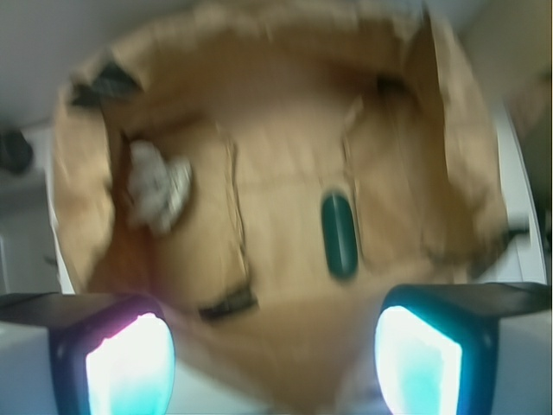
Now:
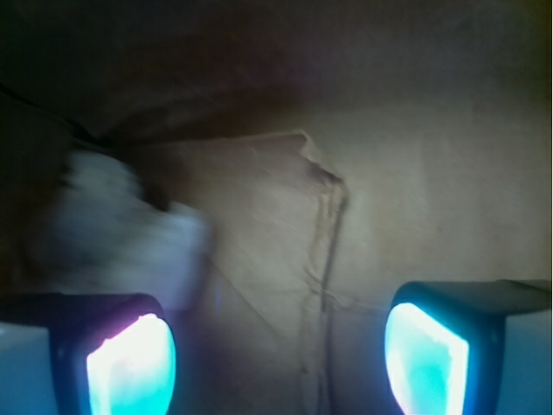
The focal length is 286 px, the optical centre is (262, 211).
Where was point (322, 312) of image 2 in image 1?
[235, 191]
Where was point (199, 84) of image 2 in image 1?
[170, 109]
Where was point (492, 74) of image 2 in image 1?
[286, 91]
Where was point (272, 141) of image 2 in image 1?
[204, 129]
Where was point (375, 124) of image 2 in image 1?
[244, 117]
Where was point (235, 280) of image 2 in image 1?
[199, 187]
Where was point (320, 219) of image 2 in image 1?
[228, 157]
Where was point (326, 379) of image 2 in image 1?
[240, 216]
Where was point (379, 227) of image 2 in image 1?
[251, 157]
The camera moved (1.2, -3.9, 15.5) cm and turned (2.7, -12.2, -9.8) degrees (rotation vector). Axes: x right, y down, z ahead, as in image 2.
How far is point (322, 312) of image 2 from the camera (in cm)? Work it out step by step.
Same point in image 1: (235, 191)
Lens distortion: small
Without the rotation = (235, 191) rotated by (-2.7, 12.2, 9.8) degrees = (299, 205)
Shift in y = 205 - 312 = -107 px
Pixels from centre = 205 - 211 = -6 px
Depth = (focal length * move down - pixels from centre * move ahead) / shift = (286 * (-3.9) - (-6) * 15.5) / (-107) = (-1115.4 - (-93)) / (-107) = -1022.4 / (-107) = 9.6 cm
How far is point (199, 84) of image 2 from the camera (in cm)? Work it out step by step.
Same point in image 1: (170, 109)
Lens distortion: small
Without the rotation = (170, 109) rotated by (-2.7, 12.2, 9.8) degrees = (251, 119)
Shift in x = 251 - 199 = 52 px
Pixels from centre = 251 - 262 = -11 px
Depth = (focal length * move right - pixels from centre * move ahead) / shift = (286 * 1.2 - (-11) * 15.5) / 52 = (343.2 - (-170.5)) / 52 = 513.7 / 52 = 9.9 cm
